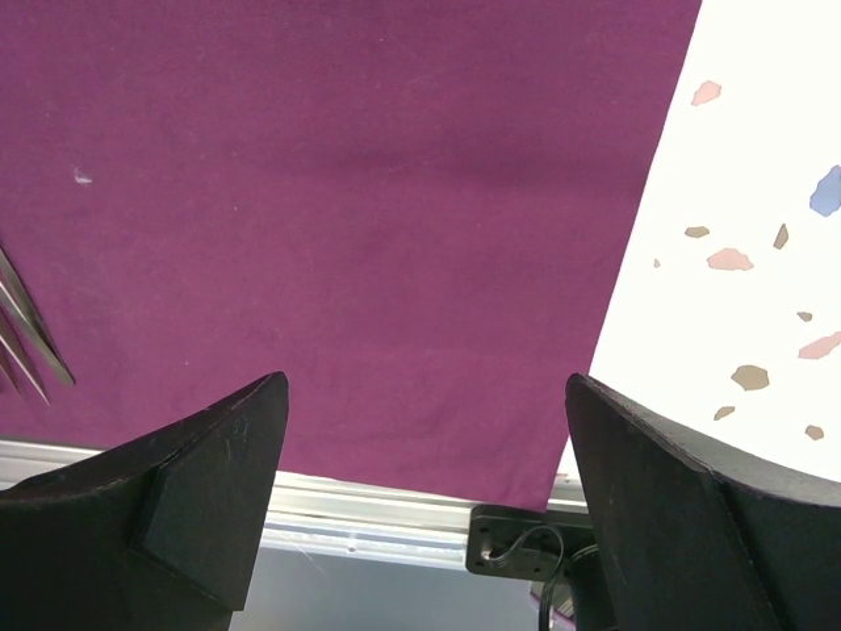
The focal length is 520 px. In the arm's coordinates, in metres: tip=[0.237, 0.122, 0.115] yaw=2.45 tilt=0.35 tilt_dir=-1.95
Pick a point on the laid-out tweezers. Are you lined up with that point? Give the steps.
Laid-out tweezers: at (19, 309)
Going straight down, the gripper lands at: (453, 244)
Gap right in the image ≈ -0.241 m
Gap up in the image ≈ -0.049 m
Image right, in the arm's axes = (cos(yaw), sin(yaw)) = (cos(2.45), sin(2.45)) = (-0.770, 0.638)
Image up, in the arm's axes = (-sin(yaw), cos(yaw)) = (-0.638, -0.770)
Move = gap right × image right + gap up × image up = -0.241 × (-0.770, 0.638) + (-0.049) × (-0.638, -0.770) = (0.217, -0.116) m
Target = tip + move = (0.237, 0.122) + (0.217, -0.116) = (0.454, 0.006) m
Distance to move = √(0.217² + (-0.116)²) = 0.246 m
Lined up (within 0.02 m)? 0.246 ≥ 0.02, so no
